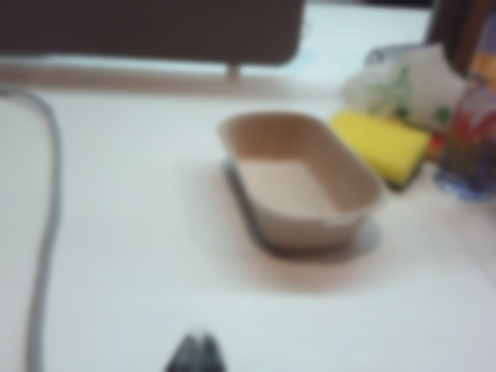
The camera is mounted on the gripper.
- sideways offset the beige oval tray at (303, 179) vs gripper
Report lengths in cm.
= 7.1 to the right
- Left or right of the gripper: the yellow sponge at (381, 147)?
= right
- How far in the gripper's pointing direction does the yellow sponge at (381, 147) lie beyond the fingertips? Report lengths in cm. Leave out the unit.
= 30.7
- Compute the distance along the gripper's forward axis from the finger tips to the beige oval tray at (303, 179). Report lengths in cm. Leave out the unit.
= 29.2
